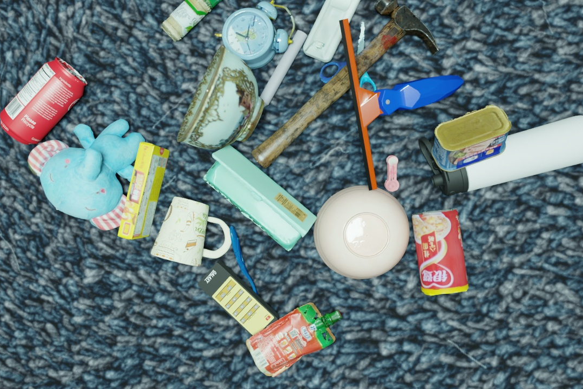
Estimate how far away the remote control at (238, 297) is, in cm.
80.2
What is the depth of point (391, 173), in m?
0.760
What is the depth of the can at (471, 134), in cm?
69.4
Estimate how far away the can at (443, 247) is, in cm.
74.5
